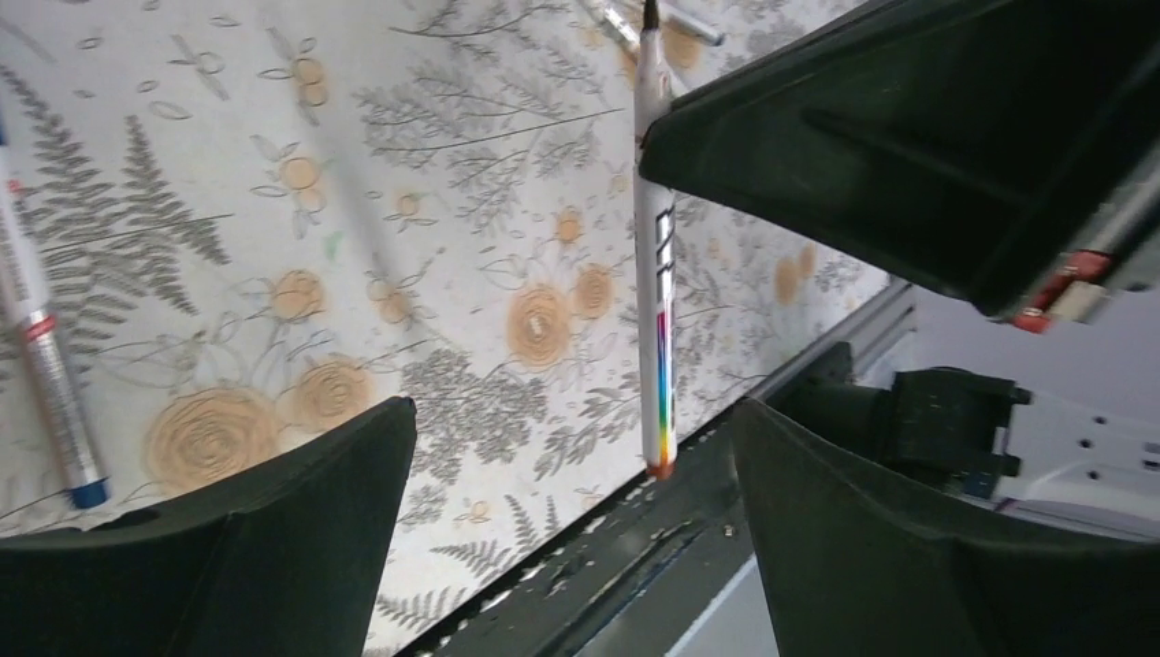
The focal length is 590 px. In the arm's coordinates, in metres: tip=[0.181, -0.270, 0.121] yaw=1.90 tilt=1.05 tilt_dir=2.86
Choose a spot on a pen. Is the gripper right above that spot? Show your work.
Pen: pixel (22, 270)
Where the gripper would land: (365, 366)
Offset right in the image ≈ -0.097 m
Offset up in the image ≈ 0.034 m
Image right, in the arm's axes = (cos(yaw), sin(yaw)) = (cos(1.90), sin(1.90)) = (-0.323, 0.946)
Image up, in the arm's axes = (-sin(yaw), cos(yaw)) = (-0.946, -0.323)
Move = offset right × image right + offset up × image up = -0.097 × (-0.323, 0.946) + 0.034 × (-0.946, -0.323) = (-0.001, -0.103) m
Goal = tip + move = (0.181, -0.270) + (-0.001, -0.103) = (0.180, -0.373) m
Distance to move = √((-0.001)² + (-0.103)²) = 0.103 m
Lined up (within 0.02 m)? 0.103 ≥ 0.02, so no
